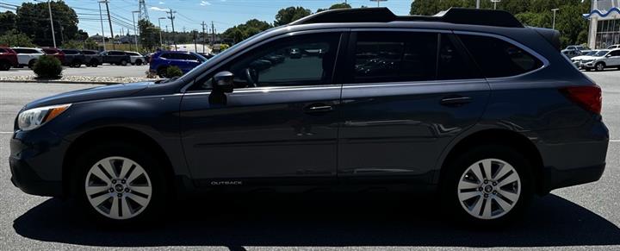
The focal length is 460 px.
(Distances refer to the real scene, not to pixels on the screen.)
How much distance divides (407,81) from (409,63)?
17 cm

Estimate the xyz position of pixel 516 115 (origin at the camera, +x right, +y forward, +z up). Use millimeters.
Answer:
(1637, 3641, 82)

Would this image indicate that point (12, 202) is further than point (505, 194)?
Yes

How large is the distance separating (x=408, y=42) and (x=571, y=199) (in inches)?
98.6

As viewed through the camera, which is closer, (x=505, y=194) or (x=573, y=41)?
(x=505, y=194)

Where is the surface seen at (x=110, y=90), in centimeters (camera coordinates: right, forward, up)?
(-166, 381, 29)

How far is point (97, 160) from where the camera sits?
11.9ft

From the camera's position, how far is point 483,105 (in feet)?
11.9

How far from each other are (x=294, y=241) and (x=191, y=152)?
108 centimetres

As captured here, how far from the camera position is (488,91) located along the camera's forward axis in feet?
12.0

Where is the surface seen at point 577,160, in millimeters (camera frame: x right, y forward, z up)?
(2186, 3750, -289)

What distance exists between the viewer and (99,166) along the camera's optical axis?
11.9 ft

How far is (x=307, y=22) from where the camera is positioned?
3.88 m

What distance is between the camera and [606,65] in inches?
1302

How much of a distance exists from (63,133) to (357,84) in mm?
2344

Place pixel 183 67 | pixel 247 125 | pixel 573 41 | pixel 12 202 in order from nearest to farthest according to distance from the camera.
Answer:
pixel 247 125
pixel 12 202
pixel 183 67
pixel 573 41

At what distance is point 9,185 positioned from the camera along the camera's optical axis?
501 cm

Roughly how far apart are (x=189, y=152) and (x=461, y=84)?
2219 millimetres

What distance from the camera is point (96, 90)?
392cm

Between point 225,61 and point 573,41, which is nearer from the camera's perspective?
point 225,61

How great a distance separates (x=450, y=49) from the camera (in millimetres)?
3775

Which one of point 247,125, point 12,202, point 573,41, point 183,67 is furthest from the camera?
point 573,41

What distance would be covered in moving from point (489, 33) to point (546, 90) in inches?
25.7
